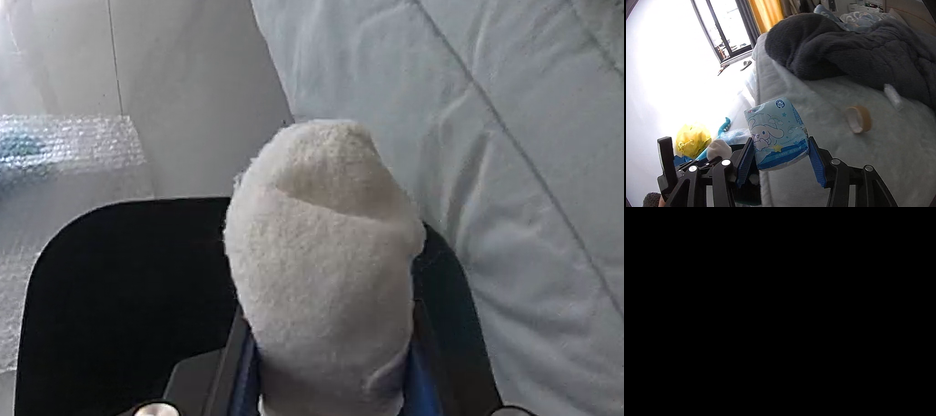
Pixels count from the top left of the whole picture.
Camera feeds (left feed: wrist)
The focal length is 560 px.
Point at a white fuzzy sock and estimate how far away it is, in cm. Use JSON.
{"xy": [322, 288], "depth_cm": 10.0}
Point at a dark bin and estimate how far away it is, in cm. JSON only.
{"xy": [82, 298], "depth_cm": 25.3}
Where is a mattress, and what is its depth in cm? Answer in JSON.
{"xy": [517, 7], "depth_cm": 21.9}
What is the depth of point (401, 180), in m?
0.301
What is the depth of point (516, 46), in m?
0.219
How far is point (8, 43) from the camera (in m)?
0.661
